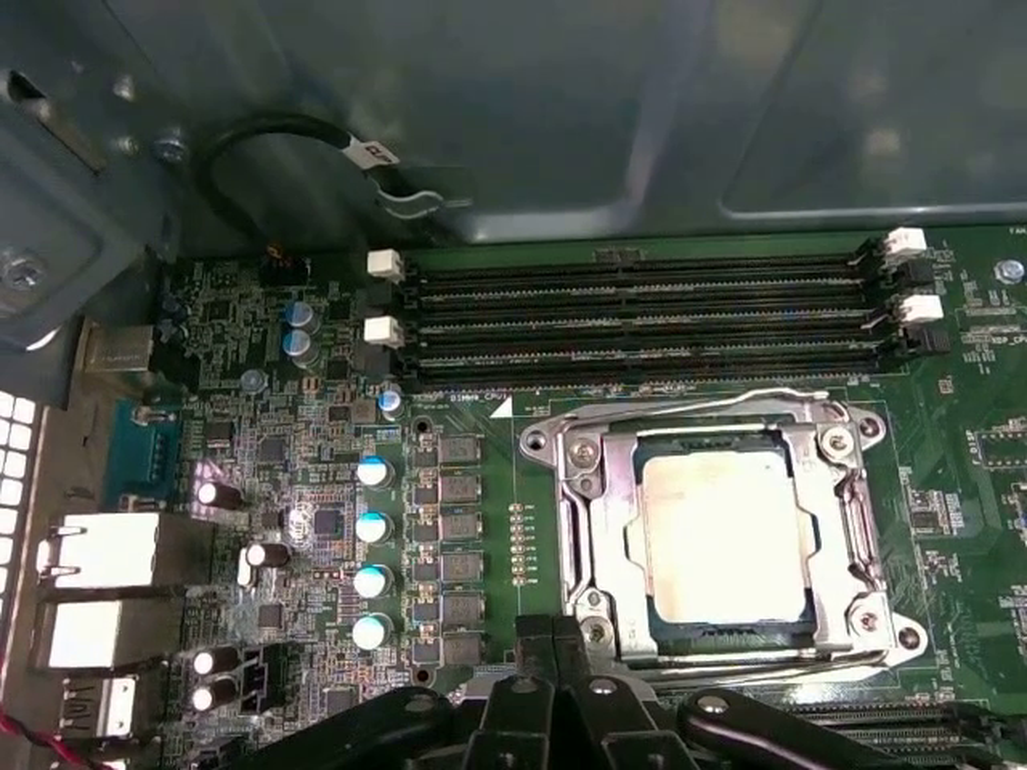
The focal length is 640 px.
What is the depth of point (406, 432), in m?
0.181
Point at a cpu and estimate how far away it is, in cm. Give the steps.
Position in the image: (719, 539)
Edge pixels: (723, 451), (723, 623)
Apparent span = 623 − 451 = 172 px
Physical span ≈ 4.4 cm
Depth = focal length × physical span ÷ apparent span = 640 × 4.4 ÷ 172 = 16.4 cm
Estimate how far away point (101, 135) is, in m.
0.129
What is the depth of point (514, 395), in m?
0.184
